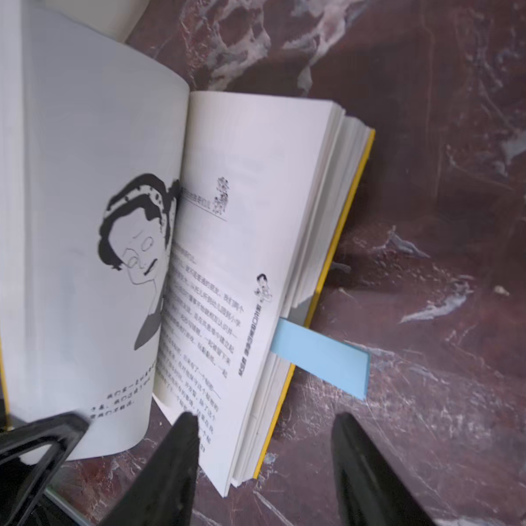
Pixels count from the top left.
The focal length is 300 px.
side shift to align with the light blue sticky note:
27 mm right
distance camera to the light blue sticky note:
141 mm
